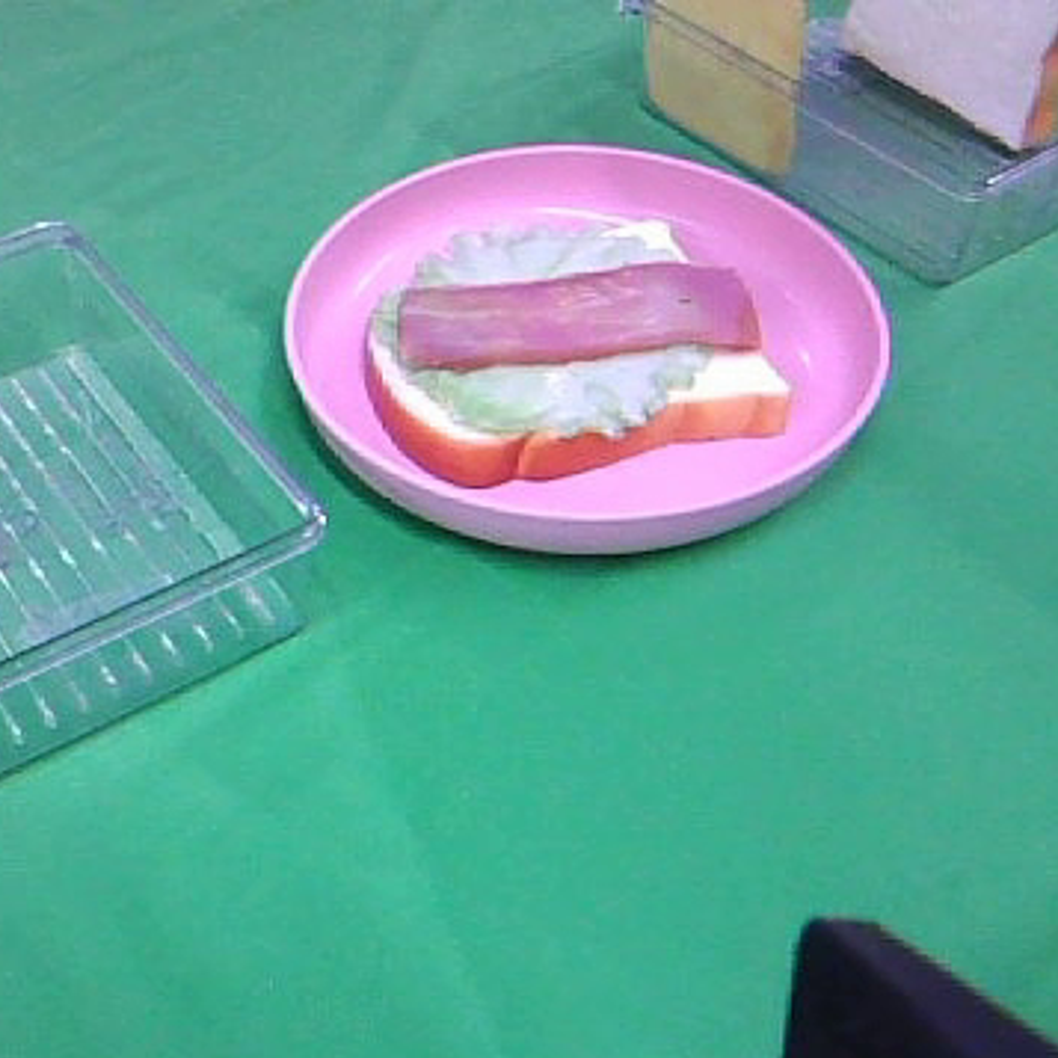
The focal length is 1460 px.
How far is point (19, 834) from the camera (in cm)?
42.5
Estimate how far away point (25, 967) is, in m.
0.397
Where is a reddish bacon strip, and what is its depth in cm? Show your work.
Location: (653, 303)
Opposite edges: (398, 328), (750, 301)
Size in pixels = sqrt((750 - 398)^2 + (328 - 301)^2) = 353 px
Physical size ≈ 12.5 cm
Distance from the camera = focal length * physical size / size in pixels = 1460 * 12.5 / 353 = 51.7 cm
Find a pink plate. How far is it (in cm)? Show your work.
Location: (668, 496)
Opposite edges: (288, 349), (887, 349)
Size in pixels = 887 - 288 = 599 px
Physical size ≈ 20.7 cm
Distance from the camera = focal length * physical size / size in pixels = 1460 * 20.7 / 599 = 50.5 cm
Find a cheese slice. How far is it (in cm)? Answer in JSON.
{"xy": [733, 102], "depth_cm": 61.0}
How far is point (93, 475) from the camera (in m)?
0.519
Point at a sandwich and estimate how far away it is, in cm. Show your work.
Location: (543, 354)
Opposite edges: (365, 373), (759, 324)
Size in pixels = sqrt((759 - 365)^2 + (373 - 324)^2) = 397 px
Physical size ≈ 14.0 cm
Distance from the camera = focal length * physical size / size in pixels = 1460 * 14.0 / 397 = 51.5 cm
